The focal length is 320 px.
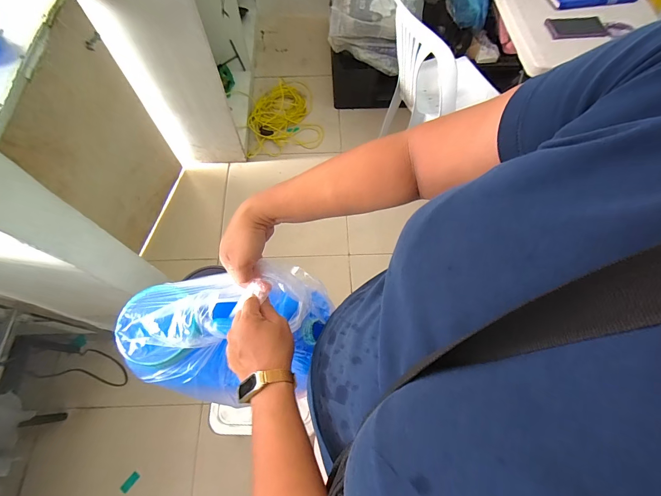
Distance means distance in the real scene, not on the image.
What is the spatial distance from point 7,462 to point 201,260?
861 millimetres

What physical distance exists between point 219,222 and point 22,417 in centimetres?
97.6

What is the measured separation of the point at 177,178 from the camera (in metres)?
1.602

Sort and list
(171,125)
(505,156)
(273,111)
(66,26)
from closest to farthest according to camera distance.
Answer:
(505,156), (66,26), (171,125), (273,111)

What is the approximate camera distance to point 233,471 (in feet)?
3.244

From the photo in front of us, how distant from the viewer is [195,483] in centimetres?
104.6

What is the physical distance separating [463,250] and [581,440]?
10.5 centimetres

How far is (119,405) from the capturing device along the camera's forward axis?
3.843 ft

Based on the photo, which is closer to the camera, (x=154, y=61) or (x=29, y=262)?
(x=29, y=262)

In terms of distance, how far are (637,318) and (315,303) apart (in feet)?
1.325

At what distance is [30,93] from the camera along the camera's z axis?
0.835 metres

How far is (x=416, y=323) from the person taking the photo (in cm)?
22.0

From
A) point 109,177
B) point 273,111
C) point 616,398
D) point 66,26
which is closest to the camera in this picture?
point 616,398

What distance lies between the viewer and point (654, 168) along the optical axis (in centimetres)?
14.6

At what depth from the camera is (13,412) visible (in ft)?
2.723

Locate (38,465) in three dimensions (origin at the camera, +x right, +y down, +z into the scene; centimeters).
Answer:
(-104.9, 78.3, 111.2)

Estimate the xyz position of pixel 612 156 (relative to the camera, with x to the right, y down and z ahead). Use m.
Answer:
(0.137, -0.044, 0.159)

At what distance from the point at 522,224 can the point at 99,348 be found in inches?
63.04

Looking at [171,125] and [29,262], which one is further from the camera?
[171,125]

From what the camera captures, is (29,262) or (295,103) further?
(295,103)

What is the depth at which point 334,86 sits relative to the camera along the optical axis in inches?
75.65

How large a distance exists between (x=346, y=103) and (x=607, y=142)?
2032 millimetres

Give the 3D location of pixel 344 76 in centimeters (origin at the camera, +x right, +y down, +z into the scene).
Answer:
(8.0, -99.3, 186.1)
